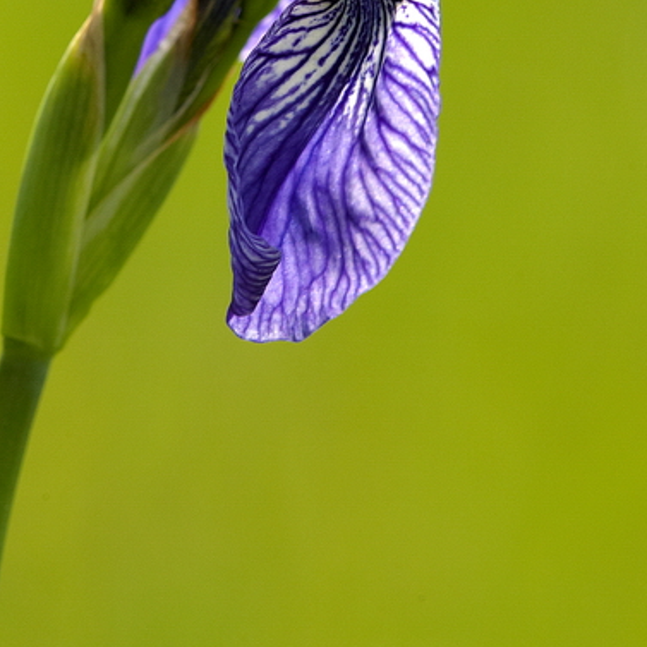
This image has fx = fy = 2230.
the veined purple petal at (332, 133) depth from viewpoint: 18.1 centimetres
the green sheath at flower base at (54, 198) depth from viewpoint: 18.4 centimetres
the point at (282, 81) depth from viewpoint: 18.1 centimetres
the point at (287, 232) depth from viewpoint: 17.8 centimetres
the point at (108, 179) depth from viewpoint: 18.8 centimetres
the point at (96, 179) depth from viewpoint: 18.8 centimetres
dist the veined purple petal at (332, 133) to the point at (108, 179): 2.0 centimetres
